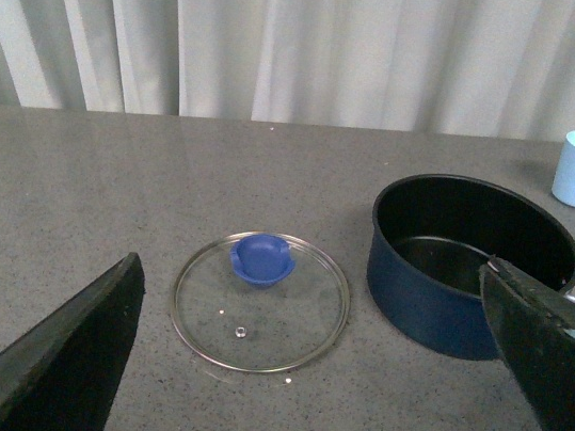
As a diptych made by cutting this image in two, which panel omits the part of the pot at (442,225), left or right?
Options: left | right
left
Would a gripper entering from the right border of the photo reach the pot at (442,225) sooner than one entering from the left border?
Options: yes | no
yes
